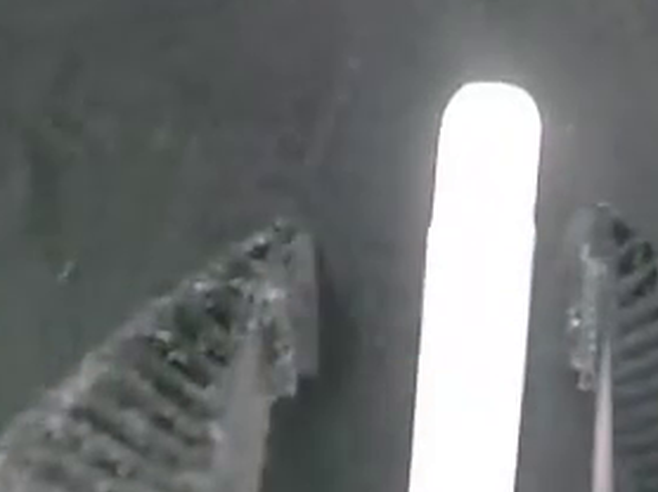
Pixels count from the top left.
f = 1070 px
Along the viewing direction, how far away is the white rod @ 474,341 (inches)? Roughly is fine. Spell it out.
five inches
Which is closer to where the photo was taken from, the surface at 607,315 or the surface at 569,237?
the surface at 607,315
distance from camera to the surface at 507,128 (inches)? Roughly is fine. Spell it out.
five inches
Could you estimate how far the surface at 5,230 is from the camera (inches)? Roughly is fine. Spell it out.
five inches
